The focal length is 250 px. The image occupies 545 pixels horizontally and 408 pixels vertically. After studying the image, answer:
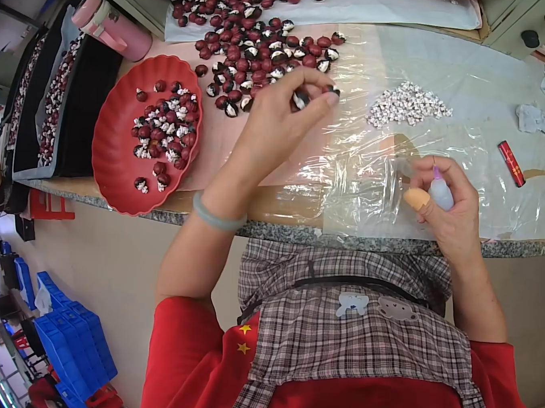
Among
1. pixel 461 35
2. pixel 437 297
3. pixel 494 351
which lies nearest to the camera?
pixel 494 351

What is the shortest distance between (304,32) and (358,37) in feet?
0.268

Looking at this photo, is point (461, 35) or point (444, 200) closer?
point (444, 200)

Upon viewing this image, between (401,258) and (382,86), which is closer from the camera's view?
(382,86)

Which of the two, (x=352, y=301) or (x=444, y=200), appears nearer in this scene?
(x=444, y=200)

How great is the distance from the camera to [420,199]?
0.209 metres

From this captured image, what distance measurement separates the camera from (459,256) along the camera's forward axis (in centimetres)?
19.9

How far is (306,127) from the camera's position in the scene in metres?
0.226

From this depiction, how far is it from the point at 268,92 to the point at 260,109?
0.063 feet

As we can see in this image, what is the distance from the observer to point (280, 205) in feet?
1.083

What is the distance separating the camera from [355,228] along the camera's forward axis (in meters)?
0.305

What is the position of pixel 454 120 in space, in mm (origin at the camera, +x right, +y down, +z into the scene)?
(246, -118, 261)

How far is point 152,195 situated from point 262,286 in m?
0.240

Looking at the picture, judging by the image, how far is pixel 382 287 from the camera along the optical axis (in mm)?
339

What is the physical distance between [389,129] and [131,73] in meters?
0.432

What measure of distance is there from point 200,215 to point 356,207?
0.623 ft

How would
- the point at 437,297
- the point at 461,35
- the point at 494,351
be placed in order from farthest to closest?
the point at 437,297
the point at 461,35
the point at 494,351

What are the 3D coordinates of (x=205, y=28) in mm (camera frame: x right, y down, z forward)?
(-133, -294, 337)

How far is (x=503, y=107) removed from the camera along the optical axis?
0.767 feet

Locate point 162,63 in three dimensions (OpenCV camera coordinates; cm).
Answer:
(-19.5, -22.4, 33.2)

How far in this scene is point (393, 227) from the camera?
11.56 inches

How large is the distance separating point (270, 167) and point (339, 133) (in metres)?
0.120

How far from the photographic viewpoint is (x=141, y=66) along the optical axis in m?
0.338
